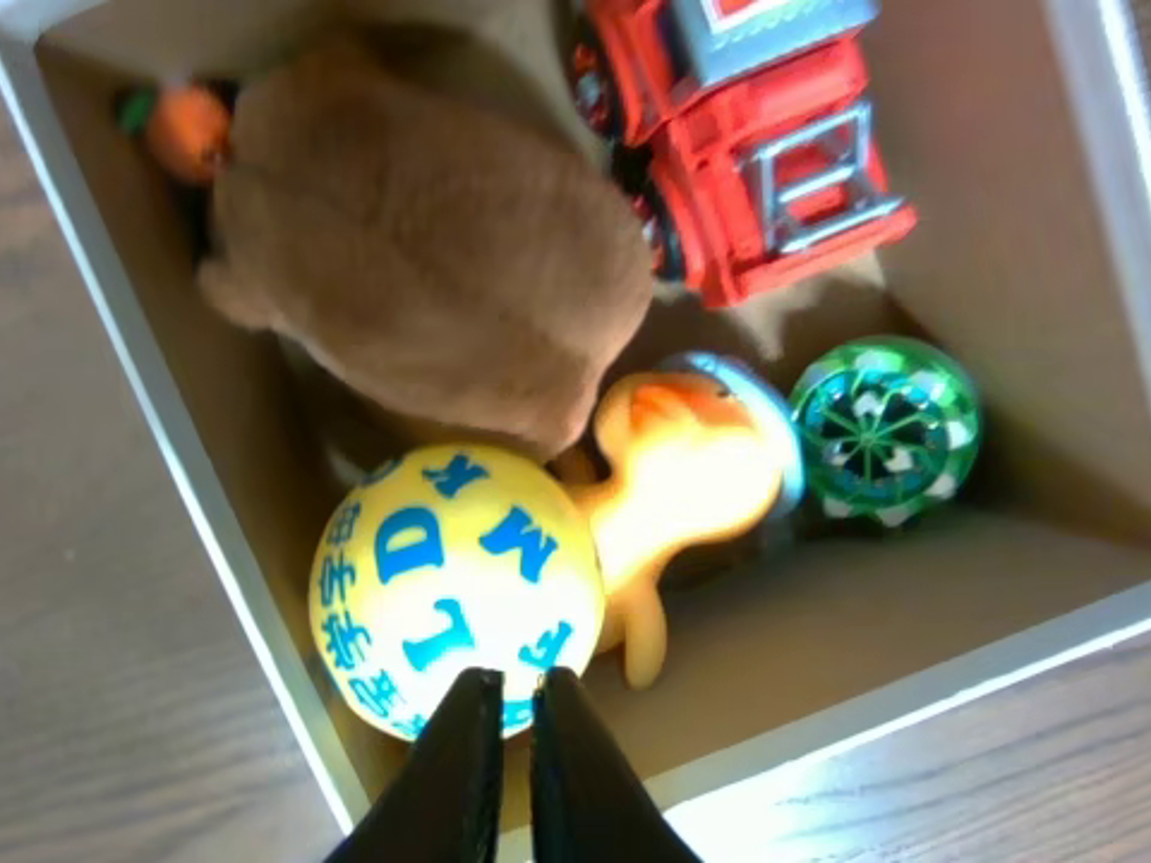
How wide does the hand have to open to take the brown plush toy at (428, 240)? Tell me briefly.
Around 93 millimeters across.
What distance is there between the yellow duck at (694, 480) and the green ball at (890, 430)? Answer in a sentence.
That's roughly 71 millimeters.
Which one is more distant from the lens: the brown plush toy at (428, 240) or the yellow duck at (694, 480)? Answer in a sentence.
That's the yellow duck.
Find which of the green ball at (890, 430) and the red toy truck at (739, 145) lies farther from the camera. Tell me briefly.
the green ball
